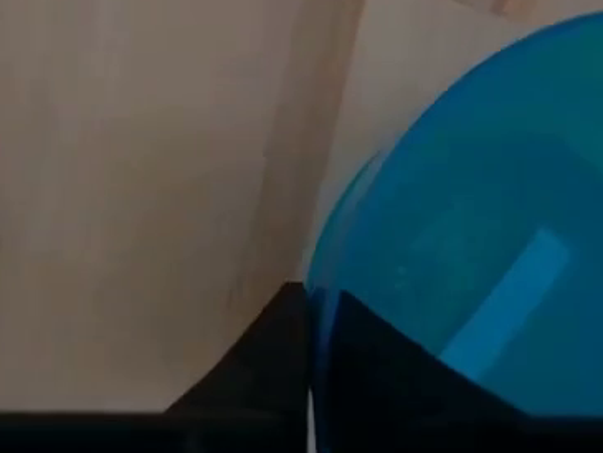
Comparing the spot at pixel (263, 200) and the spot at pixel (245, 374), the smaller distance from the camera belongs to the spot at pixel (245, 374).
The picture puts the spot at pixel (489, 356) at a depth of 13.0 cm.
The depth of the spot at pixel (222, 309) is 12.5 cm.
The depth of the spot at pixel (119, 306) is 11.8 cm.
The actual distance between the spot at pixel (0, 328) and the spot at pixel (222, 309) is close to 4.8 cm.
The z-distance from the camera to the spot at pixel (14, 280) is 11.2 cm.
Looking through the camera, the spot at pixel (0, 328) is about 11.2 cm away.
